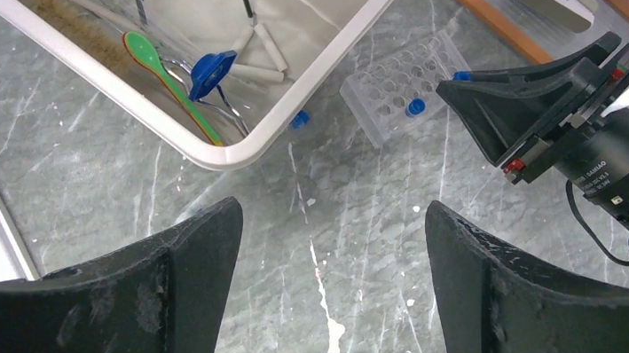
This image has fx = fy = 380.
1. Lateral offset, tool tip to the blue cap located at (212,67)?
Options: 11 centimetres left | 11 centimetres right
11 centimetres left
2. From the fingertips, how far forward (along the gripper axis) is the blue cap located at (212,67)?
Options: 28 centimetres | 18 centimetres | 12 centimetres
18 centimetres
